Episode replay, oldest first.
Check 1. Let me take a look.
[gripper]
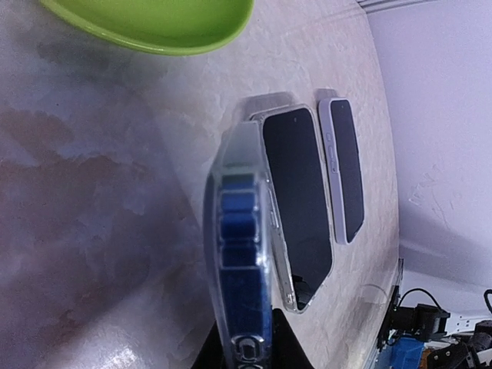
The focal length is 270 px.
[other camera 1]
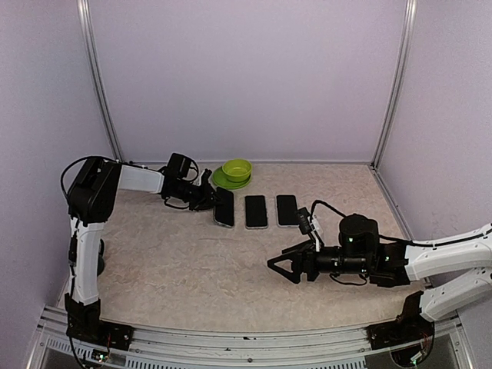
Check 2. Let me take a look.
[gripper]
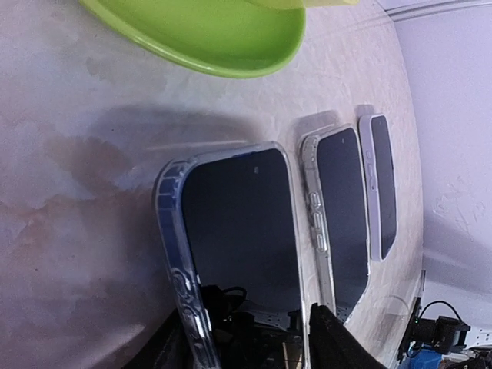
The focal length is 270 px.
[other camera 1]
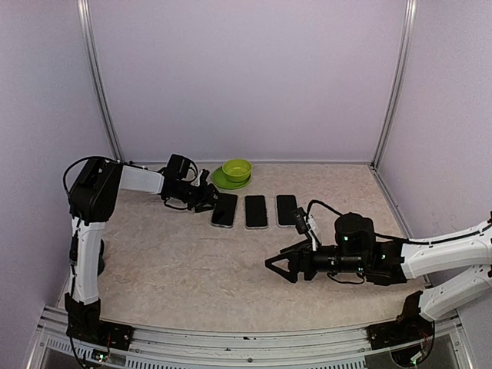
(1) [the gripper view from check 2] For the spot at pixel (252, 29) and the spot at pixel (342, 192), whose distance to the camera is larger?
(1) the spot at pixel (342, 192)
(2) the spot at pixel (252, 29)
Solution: 1
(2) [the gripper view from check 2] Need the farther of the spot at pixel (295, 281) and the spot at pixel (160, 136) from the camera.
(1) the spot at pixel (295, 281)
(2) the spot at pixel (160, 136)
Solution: 1
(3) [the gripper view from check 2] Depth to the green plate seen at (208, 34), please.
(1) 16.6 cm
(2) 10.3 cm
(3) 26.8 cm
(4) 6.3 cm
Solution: 2
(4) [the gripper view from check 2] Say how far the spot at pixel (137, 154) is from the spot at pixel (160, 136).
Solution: 1.1 cm
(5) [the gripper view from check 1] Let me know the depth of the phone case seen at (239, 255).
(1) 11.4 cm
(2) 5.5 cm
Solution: 2
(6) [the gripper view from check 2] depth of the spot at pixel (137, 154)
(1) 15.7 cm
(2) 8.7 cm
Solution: 2
